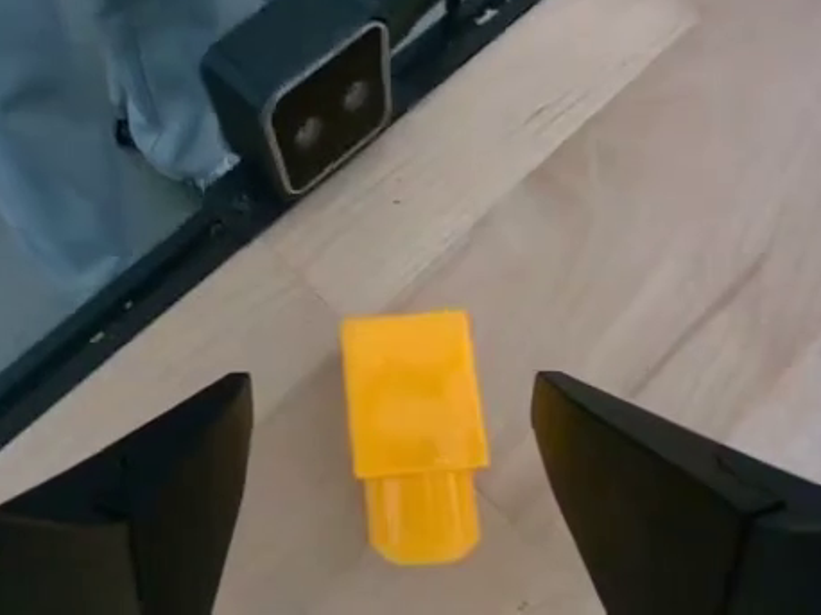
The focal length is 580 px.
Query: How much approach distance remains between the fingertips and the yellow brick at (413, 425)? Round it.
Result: Roughly 0.02 m.
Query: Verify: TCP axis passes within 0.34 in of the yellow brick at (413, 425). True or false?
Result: False.
